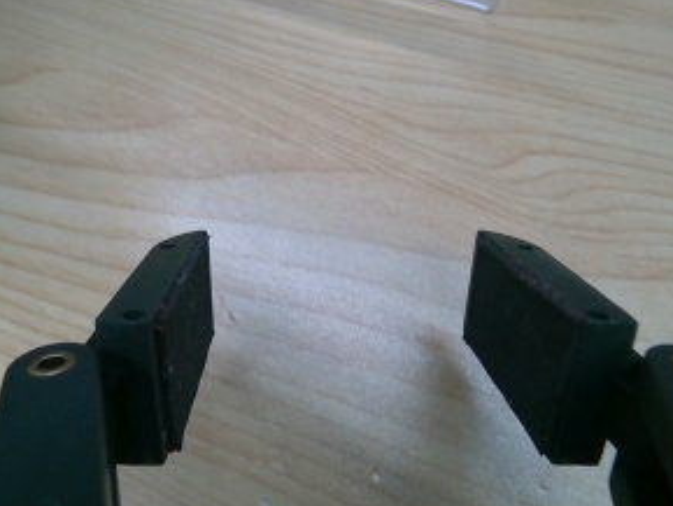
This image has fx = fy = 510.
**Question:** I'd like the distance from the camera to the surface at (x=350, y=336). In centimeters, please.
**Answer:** 11.8 centimeters

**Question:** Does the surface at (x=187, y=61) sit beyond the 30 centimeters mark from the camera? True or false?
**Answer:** False

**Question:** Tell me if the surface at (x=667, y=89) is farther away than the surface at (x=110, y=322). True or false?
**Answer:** True

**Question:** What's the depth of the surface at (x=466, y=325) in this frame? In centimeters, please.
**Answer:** 11.7 centimeters

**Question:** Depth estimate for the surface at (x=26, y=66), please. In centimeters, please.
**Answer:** 15.8 centimeters

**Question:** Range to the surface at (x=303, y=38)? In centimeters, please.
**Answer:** 16.9 centimeters

